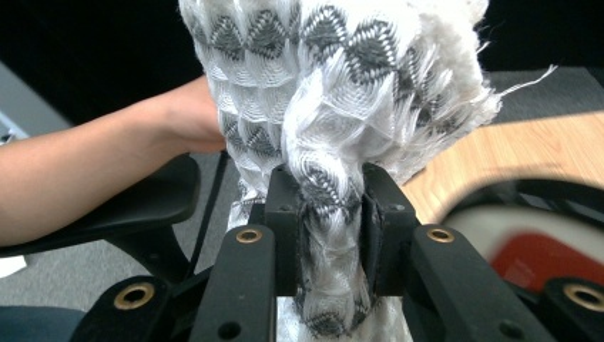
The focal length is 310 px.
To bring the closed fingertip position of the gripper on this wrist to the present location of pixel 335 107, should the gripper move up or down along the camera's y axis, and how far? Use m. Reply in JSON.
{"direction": "up", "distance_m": 0.022}

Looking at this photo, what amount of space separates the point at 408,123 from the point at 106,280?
1.370 metres

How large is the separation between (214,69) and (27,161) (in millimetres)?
287

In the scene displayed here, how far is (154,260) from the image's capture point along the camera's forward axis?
39.0 centimetres

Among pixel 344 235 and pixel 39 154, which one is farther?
pixel 39 154

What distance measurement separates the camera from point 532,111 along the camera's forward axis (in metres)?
1.163

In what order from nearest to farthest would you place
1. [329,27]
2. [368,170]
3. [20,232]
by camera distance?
[329,27] < [368,170] < [20,232]

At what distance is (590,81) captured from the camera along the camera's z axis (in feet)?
3.903

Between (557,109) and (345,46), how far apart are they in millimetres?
1452

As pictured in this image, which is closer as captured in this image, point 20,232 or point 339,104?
point 339,104

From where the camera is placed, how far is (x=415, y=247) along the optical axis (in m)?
0.070

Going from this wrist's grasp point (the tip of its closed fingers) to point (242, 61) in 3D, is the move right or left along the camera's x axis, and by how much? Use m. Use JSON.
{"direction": "left", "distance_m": 0.025}

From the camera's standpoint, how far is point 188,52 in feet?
4.094

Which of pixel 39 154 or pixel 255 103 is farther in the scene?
pixel 39 154

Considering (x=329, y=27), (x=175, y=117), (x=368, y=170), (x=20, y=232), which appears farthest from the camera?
(x=20, y=232)

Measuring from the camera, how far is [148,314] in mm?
52

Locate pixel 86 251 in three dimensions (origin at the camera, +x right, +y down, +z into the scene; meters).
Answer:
(-0.862, 0.324, 1.232)

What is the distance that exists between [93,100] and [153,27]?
0.350m

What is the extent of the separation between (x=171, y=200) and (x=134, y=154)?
0.068 m

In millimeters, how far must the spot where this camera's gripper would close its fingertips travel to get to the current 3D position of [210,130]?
158

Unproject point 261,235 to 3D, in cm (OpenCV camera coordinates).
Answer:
(-0.9, 1.5, 7.1)

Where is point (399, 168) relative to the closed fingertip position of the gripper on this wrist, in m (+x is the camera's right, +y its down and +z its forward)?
(0.023, -0.007, -0.011)

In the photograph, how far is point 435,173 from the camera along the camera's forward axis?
0.397m

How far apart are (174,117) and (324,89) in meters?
0.206

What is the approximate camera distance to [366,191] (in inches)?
3.40

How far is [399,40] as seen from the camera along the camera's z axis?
69 mm

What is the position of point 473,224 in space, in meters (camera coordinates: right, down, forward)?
(0.196, 0.061, 0.349)
